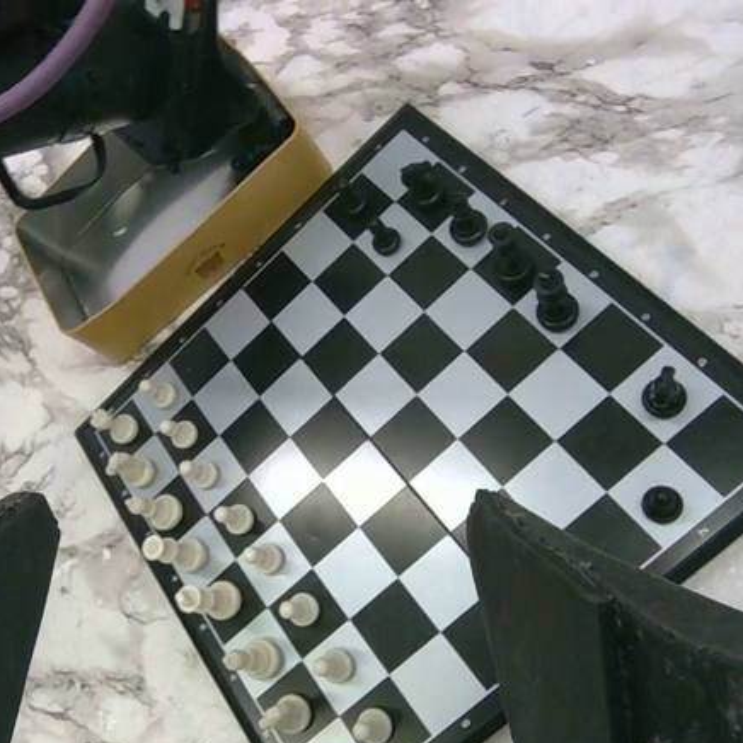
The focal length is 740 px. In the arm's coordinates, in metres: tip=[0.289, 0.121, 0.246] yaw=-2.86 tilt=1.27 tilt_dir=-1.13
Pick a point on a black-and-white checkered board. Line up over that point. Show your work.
Black-and-white checkered board: at (377, 382)
Where the gripper would land: (491, 611)
Error right in the picture: about -0.043 m
Error up in the picture: about 0.115 m
Picture right, in the arm's axes = (cos(yaw), sin(yaw)) = (cos(-2.86), sin(-2.86)) = (-0.961, -0.278)
Picture up, in the arm's axes = (-sin(yaw), cos(yaw)) = (0.278, -0.961)
Move = error right * picture right + error up * picture up = -0.043 * (-0.961, -0.278) + 0.115 * (0.278, -0.961) = (0.073, -0.099) m
New position = tip + move = (0.289, 0.121) + (0.073, -0.099) = (0.362, 0.022) m
Length of the move = sqrt(0.073^2 + (-0.099)^2) = 0.123 m
Already lined up (within 0.02 m)? 0.123 >= 0.02, so no
